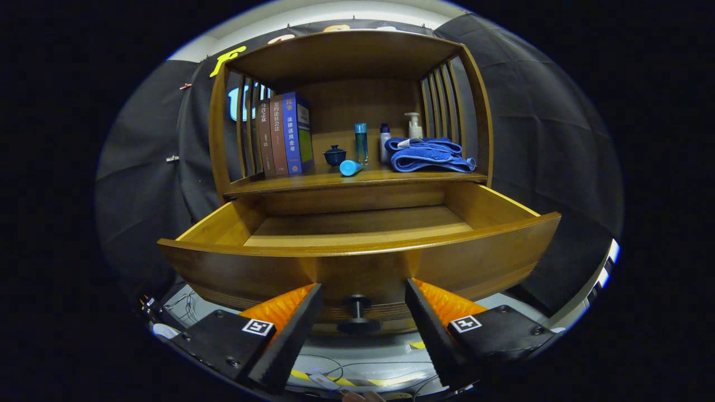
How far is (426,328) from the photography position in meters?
0.078

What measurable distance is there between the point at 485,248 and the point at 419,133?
0.485 m

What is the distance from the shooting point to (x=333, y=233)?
364mm

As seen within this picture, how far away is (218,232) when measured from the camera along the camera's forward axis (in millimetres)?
236

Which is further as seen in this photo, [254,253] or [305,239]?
[305,239]

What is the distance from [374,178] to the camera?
29.6 cm

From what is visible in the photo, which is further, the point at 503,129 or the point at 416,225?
the point at 503,129

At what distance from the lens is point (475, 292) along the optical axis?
0.503 feet

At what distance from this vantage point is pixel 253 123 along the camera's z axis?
39.5 centimetres

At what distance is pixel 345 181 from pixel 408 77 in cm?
55.3

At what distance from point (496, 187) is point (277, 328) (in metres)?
0.997

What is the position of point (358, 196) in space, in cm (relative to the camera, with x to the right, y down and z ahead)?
(-0.6, -3.3, 43.2)

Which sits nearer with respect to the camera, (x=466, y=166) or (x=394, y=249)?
(x=394, y=249)

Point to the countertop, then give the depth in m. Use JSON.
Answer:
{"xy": [357, 180], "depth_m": 0.297}

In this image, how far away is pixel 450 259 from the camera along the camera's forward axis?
5.22 inches

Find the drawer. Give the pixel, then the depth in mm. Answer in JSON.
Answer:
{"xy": [357, 263], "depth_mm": 129}

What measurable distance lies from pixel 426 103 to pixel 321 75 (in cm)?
36.8

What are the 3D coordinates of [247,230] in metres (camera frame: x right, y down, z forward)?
(-0.247, 0.056, 0.339)

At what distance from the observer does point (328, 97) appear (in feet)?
1.725
